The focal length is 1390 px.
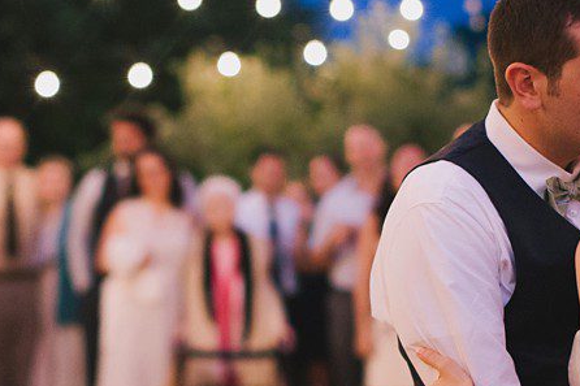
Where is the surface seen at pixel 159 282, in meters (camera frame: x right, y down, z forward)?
(-0.66, 0.46, 7.13)

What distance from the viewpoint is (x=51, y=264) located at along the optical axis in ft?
27.7

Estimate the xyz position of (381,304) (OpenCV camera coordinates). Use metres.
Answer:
(0.15, 0.18, 2.24)

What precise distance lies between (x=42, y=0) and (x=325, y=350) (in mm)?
10273

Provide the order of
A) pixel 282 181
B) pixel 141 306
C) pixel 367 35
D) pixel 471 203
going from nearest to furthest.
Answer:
pixel 471 203 < pixel 141 306 < pixel 282 181 < pixel 367 35

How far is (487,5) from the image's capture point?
48.4 feet

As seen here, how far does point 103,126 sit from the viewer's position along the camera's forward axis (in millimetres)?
18520

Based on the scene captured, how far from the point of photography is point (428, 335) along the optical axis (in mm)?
2061

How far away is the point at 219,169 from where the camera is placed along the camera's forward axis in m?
17.6

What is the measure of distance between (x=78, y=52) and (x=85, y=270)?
1067cm

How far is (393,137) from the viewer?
18.8 meters

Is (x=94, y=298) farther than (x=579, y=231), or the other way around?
(x=94, y=298)

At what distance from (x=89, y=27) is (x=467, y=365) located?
54.5 feet

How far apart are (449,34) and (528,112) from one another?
19296 mm

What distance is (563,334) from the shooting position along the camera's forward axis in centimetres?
211

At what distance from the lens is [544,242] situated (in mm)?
2112

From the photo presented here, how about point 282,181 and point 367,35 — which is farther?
point 367,35

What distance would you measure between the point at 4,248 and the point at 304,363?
6.18 ft

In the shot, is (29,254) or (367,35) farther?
(367,35)

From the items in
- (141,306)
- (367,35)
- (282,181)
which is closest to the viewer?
(141,306)

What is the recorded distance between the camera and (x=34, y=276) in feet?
27.5

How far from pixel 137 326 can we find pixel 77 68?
11556 mm

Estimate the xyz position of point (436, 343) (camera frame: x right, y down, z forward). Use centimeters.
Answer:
(22, 22, 206)
